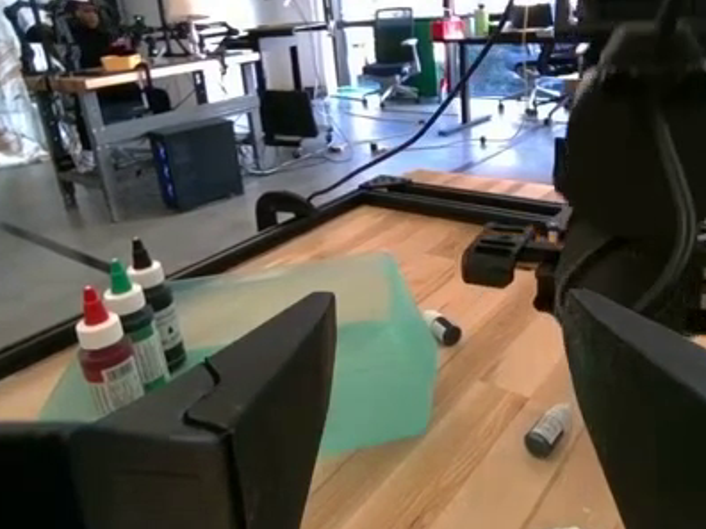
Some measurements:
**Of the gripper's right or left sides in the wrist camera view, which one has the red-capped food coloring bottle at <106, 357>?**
left

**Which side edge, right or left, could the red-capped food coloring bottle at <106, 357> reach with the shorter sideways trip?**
left

